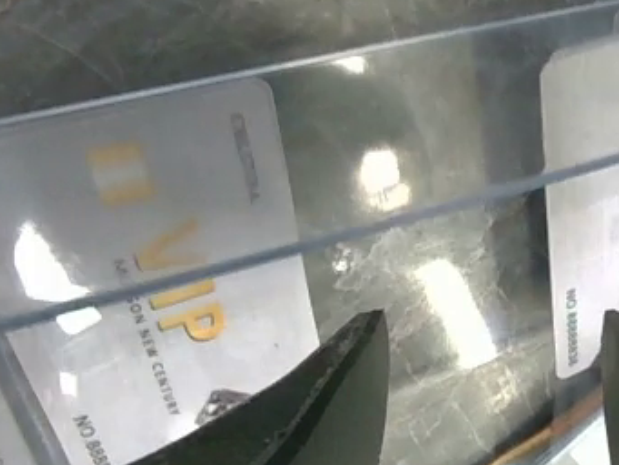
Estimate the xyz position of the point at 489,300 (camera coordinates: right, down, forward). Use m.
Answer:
(0.046, 0.018, 0.199)

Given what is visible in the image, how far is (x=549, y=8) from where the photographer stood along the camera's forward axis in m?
0.164

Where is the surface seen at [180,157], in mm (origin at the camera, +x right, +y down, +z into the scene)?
(-23, -14, 157)

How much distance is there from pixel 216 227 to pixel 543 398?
11.7cm

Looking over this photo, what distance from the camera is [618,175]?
187mm

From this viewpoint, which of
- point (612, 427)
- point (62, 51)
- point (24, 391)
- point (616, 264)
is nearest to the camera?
point (612, 427)

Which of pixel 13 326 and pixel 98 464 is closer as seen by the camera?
pixel 13 326

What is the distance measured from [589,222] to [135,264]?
0.349ft

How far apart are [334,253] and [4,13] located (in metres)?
0.077

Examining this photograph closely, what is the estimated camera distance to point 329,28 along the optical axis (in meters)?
0.153

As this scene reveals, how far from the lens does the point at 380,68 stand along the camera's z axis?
0.160m

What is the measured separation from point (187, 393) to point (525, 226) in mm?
87

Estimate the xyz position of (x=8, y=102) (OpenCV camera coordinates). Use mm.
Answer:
(-48, -21, 145)

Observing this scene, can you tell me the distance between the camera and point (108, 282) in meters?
0.164

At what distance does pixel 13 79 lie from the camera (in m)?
0.143

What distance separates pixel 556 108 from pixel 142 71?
0.089 m

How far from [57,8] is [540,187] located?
0.108 meters

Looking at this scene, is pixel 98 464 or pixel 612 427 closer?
pixel 612 427

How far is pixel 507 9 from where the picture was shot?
0.531 feet

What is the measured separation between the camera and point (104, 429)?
177mm

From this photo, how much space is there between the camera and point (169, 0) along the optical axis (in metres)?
0.143

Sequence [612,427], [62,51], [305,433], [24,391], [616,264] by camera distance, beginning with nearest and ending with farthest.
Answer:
[305,433] < [612,427] < [62,51] < [24,391] < [616,264]

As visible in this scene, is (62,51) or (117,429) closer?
(62,51)
